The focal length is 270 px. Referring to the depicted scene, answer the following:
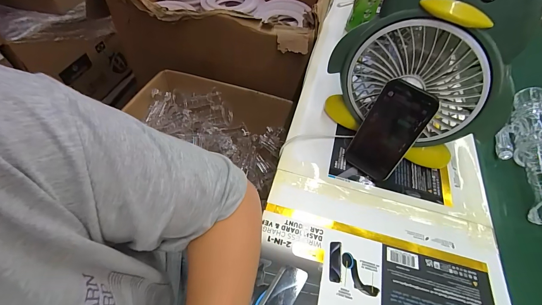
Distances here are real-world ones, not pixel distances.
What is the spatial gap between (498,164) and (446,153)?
131 mm

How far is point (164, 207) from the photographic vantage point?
23.7 centimetres

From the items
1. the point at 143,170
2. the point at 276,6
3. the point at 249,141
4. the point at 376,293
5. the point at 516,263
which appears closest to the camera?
the point at 143,170

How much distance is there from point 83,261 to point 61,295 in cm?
2.7

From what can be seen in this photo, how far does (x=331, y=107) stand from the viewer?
519 mm

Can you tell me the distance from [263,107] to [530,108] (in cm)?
57.4

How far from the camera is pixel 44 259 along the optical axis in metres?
0.185

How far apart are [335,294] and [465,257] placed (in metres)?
0.199

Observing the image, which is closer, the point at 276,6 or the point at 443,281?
the point at 443,281

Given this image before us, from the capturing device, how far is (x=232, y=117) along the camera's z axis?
0.799 metres

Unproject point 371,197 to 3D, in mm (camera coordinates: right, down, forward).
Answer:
(157, 71, 426)

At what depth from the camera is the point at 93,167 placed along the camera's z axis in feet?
0.608

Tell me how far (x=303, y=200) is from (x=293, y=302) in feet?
0.460

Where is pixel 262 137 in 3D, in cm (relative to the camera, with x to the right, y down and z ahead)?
(-2.6, -4.3, 79.9)

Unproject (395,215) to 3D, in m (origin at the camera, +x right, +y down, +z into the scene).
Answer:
(0.188, 0.094, 0.412)

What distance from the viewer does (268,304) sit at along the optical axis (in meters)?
0.329

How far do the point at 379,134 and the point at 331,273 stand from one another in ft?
0.700

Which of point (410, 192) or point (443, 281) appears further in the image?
point (410, 192)

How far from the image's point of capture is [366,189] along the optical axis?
434 millimetres

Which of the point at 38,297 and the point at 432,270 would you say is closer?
the point at 38,297

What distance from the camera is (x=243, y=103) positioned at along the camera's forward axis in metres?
0.792

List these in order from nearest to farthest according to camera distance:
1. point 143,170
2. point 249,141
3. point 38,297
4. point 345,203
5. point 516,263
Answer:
point 38,297
point 143,170
point 345,203
point 516,263
point 249,141

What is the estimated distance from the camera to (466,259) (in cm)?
37.9
